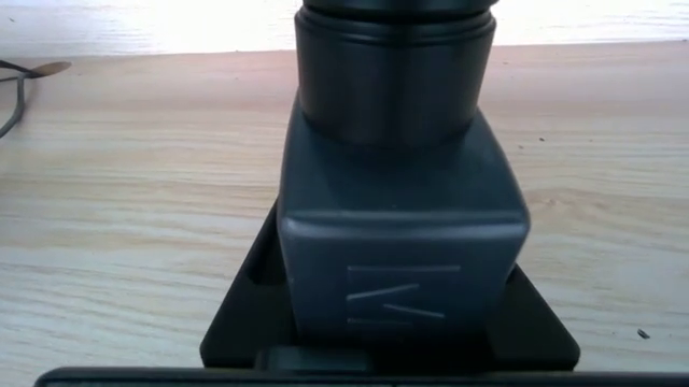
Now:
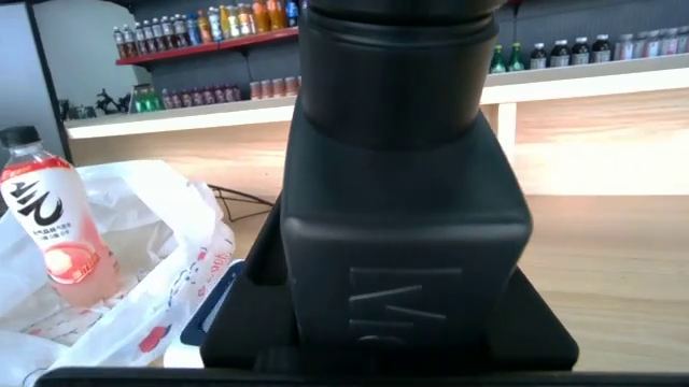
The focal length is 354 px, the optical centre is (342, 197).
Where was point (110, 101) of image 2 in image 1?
out of view
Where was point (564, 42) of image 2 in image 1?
out of view
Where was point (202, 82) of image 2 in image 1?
out of view
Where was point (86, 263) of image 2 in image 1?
out of view
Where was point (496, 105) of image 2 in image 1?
out of view
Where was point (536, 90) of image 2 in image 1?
out of view
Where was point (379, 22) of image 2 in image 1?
on the gripper
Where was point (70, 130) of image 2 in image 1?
out of view
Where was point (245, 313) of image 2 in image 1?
on the gripper
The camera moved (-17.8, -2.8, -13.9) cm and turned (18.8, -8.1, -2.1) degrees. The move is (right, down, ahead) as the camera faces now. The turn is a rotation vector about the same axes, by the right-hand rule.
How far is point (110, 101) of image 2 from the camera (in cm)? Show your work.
Match in image 1: out of view, so can't triangulate
Estimated depth ≈ 287.4 cm
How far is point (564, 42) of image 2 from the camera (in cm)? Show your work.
Match in image 1: out of view, so can't triangulate
Estimated depth ≈ 142.0 cm
